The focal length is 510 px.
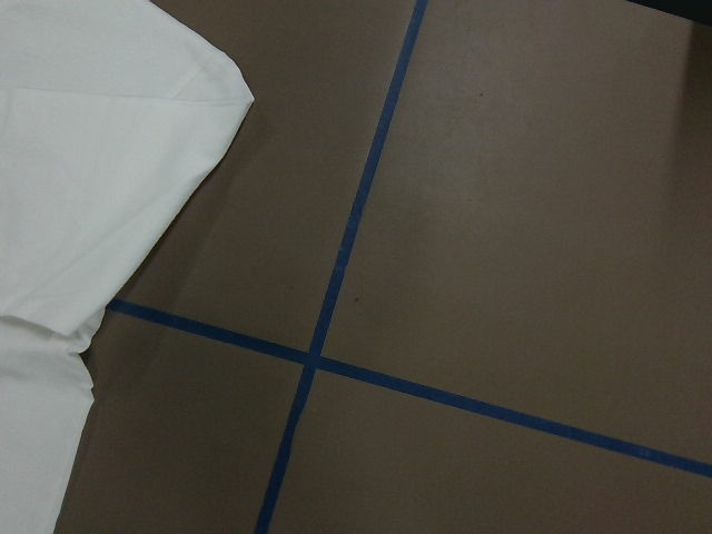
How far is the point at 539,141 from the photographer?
0.455m

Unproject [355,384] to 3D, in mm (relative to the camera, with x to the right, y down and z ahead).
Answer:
(-1, 95, 409)

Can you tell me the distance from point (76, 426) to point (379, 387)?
0.232m

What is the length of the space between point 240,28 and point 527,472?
44.5 centimetres

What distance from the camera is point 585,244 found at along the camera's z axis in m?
0.441

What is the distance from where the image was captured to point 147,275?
413mm

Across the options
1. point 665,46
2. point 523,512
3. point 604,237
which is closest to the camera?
point 523,512

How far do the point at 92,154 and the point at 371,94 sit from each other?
0.240 m

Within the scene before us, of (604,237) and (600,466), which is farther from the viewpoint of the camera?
(604,237)

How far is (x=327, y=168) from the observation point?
0.438 meters

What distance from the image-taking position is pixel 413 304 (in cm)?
42.3

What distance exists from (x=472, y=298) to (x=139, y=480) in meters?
0.294

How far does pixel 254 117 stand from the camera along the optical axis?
442mm

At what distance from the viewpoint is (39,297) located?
38.5 cm

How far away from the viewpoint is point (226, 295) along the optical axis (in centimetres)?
41.4

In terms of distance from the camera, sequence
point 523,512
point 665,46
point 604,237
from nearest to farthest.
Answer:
1. point 523,512
2. point 604,237
3. point 665,46

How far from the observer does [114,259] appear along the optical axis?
0.390 m

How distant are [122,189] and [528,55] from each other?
37.4 cm

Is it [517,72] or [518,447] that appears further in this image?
[517,72]

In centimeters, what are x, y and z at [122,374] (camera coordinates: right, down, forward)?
(-18.1, 8.4, 39.8)

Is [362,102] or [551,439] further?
[362,102]

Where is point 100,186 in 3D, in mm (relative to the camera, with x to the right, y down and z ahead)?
(-209, -64, 418)

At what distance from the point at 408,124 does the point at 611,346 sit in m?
0.254
